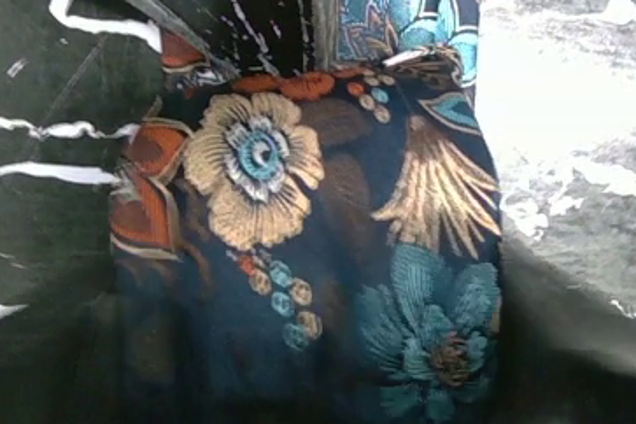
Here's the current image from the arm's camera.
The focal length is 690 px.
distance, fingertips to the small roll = 5.7 cm.
